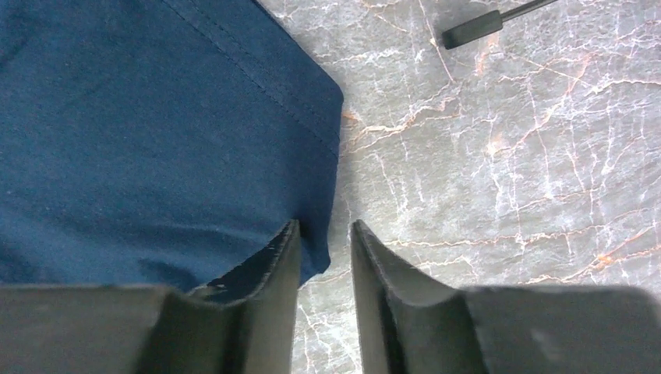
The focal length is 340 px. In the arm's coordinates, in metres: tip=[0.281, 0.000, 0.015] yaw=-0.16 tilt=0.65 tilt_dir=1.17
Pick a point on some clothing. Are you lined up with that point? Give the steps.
Clothing: pixel (171, 105)
Going straight down, the gripper lands at: (322, 221)
Gap right in the image ≈ -0.060 m
Gap up in the image ≈ 0.052 m
Image right, in the arm's axes = (cos(yaw), sin(yaw)) = (cos(-0.16), sin(-0.16)) = (0.987, -0.159)
Image up, in the arm's axes = (-sin(yaw), cos(yaw)) = (0.159, 0.987)
Move = gap right * image right + gap up * image up = -0.060 * (0.987, -0.159) + 0.052 * (0.159, 0.987) = (-0.051, 0.061) m
Target = tip + move = (0.281, 0.000) + (-0.051, 0.061) = (0.230, 0.061) m
Length of the move = sqrt((-0.051)^2 + 0.061^2) = 0.080 m
Lined up (within 0.02 m)? 0.080 >= 0.02, so no
